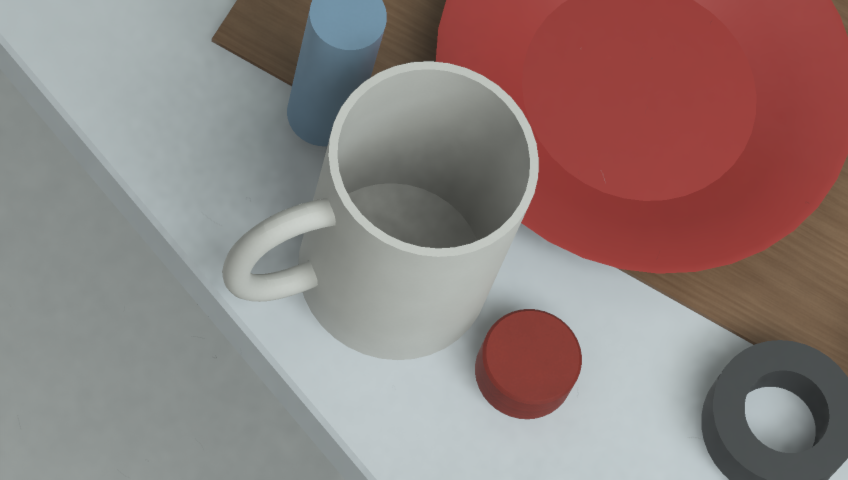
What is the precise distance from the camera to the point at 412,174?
106.5 centimetres

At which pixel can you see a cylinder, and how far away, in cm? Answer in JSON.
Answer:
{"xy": [528, 364], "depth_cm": 103.7}

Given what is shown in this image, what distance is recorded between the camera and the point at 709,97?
1.103 metres

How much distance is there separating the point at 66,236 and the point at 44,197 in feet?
0.108

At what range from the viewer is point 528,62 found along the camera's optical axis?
1.098 meters

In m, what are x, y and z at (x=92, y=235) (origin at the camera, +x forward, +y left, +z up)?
(1.972, 0.231, 0.003)

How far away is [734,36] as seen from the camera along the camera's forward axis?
1.114 metres

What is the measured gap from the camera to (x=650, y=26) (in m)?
1.111

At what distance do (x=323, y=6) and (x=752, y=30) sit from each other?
0.649 ft

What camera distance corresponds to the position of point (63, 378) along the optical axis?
193.1cm

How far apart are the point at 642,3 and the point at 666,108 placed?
4.5 cm

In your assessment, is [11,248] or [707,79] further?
[11,248]

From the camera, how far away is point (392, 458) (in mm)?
1038

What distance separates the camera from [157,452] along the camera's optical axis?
192.1cm

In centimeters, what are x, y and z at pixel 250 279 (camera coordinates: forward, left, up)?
(100.3, 6.1, -1.4)

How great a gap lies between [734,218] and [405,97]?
15.2 centimetres

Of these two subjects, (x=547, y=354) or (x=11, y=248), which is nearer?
(x=547, y=354)
